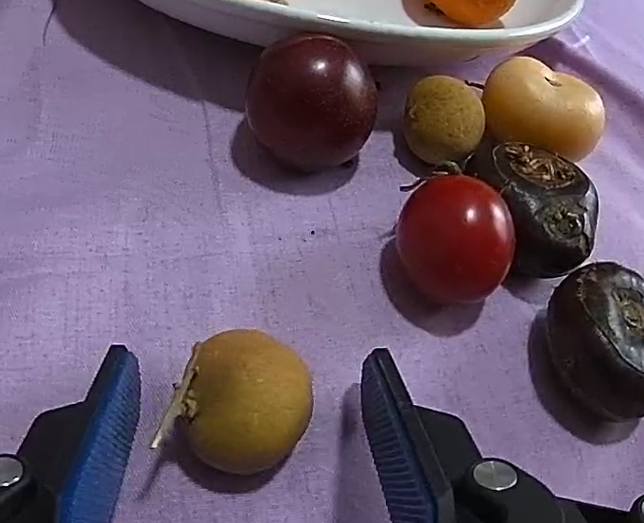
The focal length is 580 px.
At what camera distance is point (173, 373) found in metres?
0.13

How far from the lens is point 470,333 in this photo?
0.15 meters

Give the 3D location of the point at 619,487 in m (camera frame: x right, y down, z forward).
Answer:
(0.082, 0.062, 0.135)

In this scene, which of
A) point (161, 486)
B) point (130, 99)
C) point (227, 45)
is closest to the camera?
point (161, 486)

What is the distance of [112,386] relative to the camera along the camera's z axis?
10.2 cm

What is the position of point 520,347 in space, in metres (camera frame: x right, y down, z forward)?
(0.056, 0.024, 0.155)

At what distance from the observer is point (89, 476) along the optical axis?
0.08m

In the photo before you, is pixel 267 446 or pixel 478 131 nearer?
pixel 267 446

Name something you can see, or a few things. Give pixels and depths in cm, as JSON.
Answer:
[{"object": "brown longan", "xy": [248, 401], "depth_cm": 10.8}, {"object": "white plate", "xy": [554, 26], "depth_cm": 19.6}]

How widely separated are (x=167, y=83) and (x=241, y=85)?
0.03 meters

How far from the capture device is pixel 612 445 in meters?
0.14

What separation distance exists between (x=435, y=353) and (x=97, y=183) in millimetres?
106

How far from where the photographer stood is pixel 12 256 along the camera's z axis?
13.9cm

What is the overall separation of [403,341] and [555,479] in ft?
0.18

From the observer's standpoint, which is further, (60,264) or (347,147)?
(347,147)

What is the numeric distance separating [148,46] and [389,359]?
153 mm

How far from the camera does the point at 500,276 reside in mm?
145

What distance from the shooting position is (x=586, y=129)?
0.593 feet
